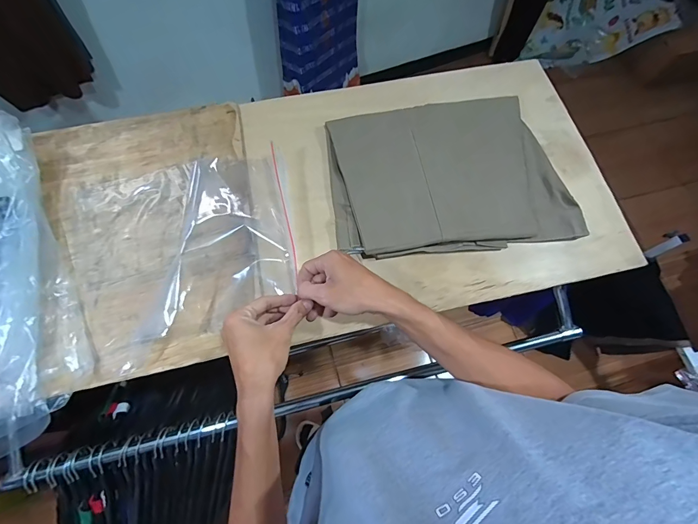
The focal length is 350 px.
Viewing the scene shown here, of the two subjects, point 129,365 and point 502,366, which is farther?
point 129,365

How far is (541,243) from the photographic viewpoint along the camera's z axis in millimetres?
532

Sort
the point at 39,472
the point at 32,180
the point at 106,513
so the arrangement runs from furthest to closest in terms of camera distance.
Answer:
1. the point at 106,513
2. the point at 39,472
3. the point at 32,180

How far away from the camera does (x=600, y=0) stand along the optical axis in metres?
1.97

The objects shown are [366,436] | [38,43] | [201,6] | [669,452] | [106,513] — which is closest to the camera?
[669,452]

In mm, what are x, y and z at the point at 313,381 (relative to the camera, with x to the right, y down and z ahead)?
(-143, 487, 1425)

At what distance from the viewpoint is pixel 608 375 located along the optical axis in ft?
4.72

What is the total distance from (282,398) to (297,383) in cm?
7.9

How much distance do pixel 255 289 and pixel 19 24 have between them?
1.24 metres

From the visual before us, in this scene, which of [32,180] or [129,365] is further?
[32,180]

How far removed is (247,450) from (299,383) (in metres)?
1.09

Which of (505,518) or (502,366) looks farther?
(502,366)

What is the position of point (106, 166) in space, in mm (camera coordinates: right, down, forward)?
(-383, -151, 552)

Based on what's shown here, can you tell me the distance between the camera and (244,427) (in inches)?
14.58

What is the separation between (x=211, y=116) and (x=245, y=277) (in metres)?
0.29

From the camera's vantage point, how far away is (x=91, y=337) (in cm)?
46.5

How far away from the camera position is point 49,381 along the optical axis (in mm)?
437

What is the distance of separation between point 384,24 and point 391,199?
163.6 centimetres

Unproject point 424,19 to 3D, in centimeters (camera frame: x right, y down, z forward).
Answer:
(39.0, -125.6, 180.7)

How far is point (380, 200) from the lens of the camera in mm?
521

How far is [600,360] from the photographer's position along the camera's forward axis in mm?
1447

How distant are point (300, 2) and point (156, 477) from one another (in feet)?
4.79

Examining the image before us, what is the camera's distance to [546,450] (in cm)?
22.7
